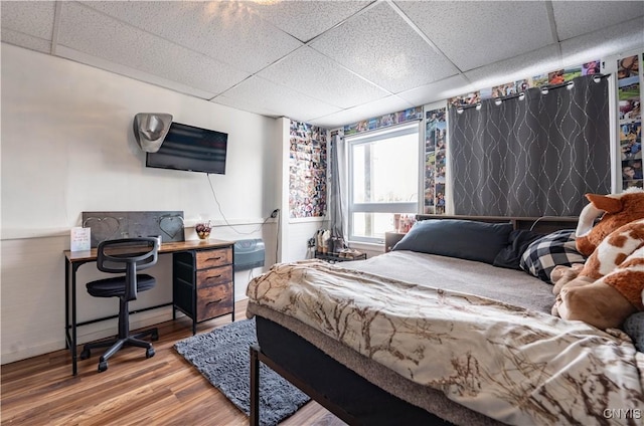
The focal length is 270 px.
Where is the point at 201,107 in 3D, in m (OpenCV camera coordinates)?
(-1.31, -1.16, 3.00)

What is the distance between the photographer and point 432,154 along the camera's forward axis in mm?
3096

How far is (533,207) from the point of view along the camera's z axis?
2.40 meters

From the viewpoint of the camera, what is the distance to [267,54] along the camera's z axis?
2088 mm

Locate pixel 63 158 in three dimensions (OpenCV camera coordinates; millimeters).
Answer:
(-2082, -442, 2213)

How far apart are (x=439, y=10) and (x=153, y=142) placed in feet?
7.97

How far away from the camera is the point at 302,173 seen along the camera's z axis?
3885mm

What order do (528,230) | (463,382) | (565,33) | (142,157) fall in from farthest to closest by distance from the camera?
(142,157) > (528,230) > (565,33) > (463,382)

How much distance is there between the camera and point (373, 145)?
12.7 feet

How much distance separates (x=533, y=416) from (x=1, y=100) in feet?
10.8

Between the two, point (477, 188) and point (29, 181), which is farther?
point (477, 188)

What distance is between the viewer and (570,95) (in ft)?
7.32

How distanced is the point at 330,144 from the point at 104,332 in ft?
11.2

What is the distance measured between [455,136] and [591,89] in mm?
1026

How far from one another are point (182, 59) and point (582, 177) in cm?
331

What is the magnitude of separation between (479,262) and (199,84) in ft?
9.44

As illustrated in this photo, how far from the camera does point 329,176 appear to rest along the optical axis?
13.7 feet

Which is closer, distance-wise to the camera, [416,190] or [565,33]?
[565,33]

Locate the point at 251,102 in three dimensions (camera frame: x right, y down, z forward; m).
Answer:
(-0.80, -1.24, 3.09)

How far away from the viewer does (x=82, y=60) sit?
2.21 meters

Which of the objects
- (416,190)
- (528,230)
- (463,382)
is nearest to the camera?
(463,382)

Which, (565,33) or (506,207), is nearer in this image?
(565,33)

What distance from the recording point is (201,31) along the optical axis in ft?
5.95
